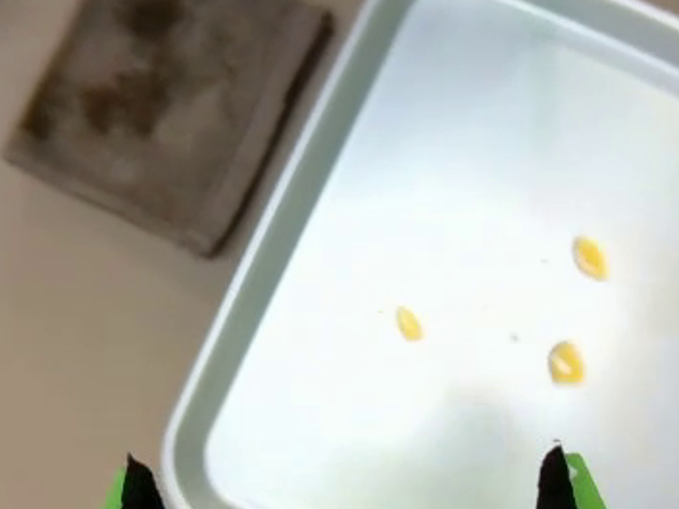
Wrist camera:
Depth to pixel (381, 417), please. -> 0.362 m
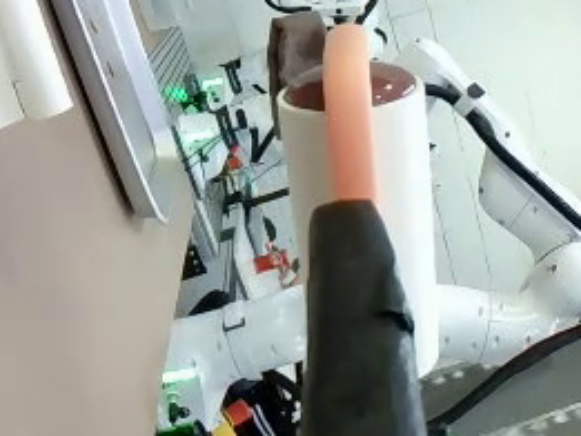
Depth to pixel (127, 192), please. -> 0.845 m
